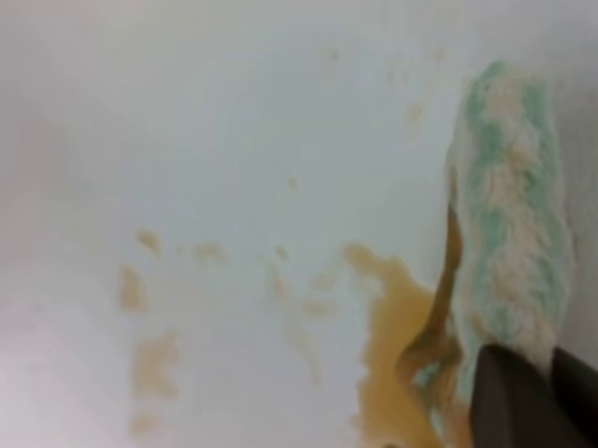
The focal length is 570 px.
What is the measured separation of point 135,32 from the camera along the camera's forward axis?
23.2 cm

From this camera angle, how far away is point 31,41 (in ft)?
0.769

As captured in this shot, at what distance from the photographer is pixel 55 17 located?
0.234 m

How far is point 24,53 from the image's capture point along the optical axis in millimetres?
234
